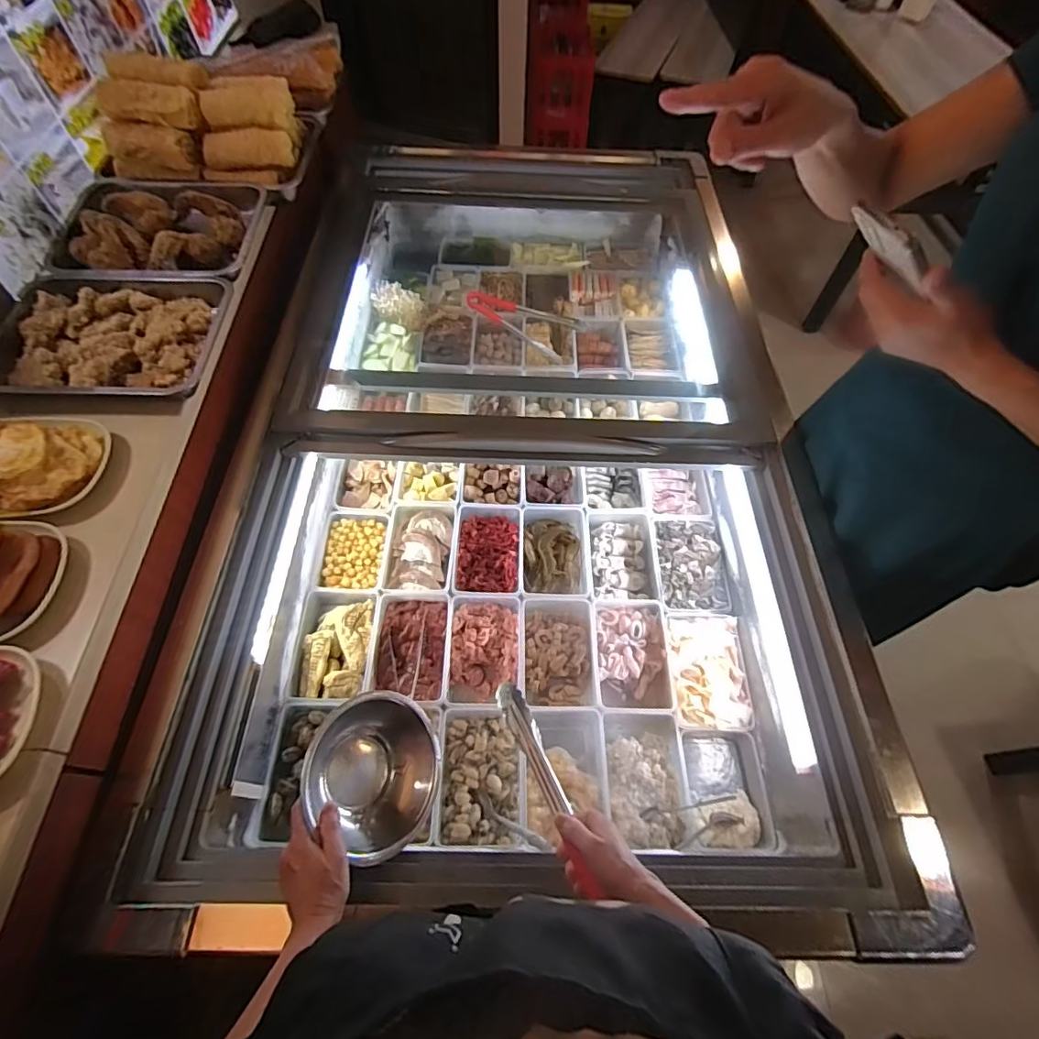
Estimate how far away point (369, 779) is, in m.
0.553
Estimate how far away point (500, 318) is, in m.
1.232
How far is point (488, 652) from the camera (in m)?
0.854
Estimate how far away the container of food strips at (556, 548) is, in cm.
97.5
